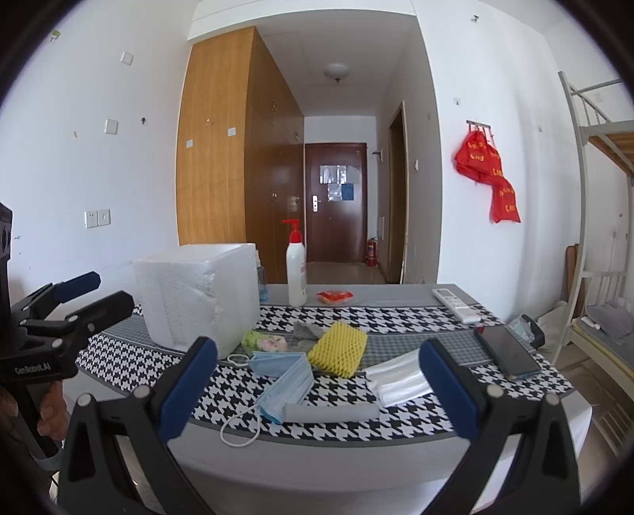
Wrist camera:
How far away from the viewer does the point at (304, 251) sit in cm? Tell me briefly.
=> Around 54.9 centimetres.
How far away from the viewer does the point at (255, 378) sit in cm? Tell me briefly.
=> Around 31.4 centimetres.
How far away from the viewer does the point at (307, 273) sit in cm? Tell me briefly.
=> Around 349.6 centimetres.
